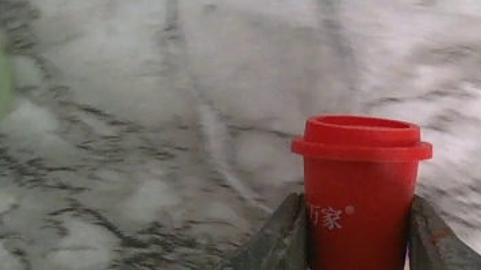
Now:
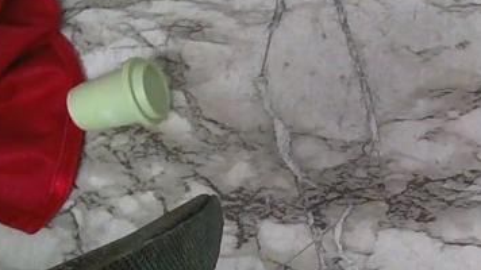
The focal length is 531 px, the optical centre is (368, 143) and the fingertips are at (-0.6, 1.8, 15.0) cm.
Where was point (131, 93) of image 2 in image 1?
out of view
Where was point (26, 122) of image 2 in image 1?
out of view
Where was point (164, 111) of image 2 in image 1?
out of view
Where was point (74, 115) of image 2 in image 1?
out of view
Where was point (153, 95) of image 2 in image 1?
out of view
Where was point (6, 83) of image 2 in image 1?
out of view
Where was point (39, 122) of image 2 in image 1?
out of view
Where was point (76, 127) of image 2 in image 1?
out of view
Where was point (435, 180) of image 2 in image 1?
[449, 191]
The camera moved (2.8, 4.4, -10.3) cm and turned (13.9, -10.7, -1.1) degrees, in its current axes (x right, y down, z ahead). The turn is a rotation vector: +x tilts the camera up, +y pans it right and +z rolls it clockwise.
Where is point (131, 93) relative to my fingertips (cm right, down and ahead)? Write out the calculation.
Same point in image 1: out of view, so can't triangulate
Estimated depth ≈ 25.6 cm
Right of the camera = (x - centre x) × depth / focal length = (131 - 368) × 25.6 / 531 = -11.4 cm
Down from the camera = (y - centre y) × depth / focal length = (93 - 143) × 25.6 / 531 = -2.4 cm
Offset = (right, down, depth) - fingertips = (-11.4, -2.4, 25.6) - (-0.6, 1.8, 15.0) = (-10.8, -4.2, 10.6) cm
Would the fingertips close on that exact spot? no
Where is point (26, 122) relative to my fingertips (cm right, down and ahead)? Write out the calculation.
Same point in image 1: out of view, so can't triangulate
Estimated depth ≈ 27.4 cm
Right of the camera ≈ -17.9 cm
Down from the camera ≈ -1.1 cm
Offset = (right, down, depth) - fingertips = (-17.9, -1.1, 27.4) - (-0.6, 1.8, 15.0) = (-17.3, -2.9, 12.4) cm
Would the fingertips close on that exact spot? no
